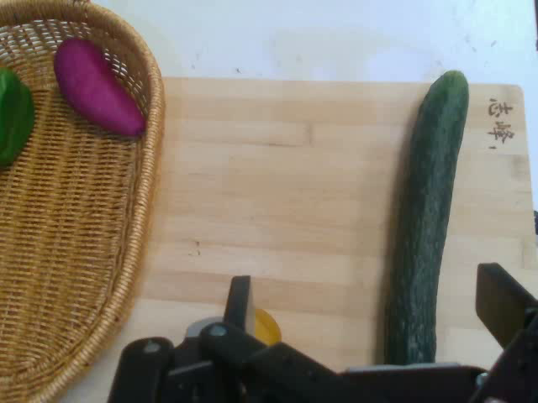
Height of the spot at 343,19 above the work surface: 0 millimeters
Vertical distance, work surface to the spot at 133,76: 28 millimeters
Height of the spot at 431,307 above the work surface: 24 millimeters
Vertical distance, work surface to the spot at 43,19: 49 millimeters
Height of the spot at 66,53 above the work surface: 50 millimeters
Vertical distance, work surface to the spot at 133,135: 17 millimeters
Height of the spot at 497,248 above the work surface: 0 millimeters
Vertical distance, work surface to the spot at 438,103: 36 millimeters
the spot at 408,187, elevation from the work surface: 23 millimeters
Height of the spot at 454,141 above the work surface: 32 millimeters
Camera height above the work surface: 391 millimeters
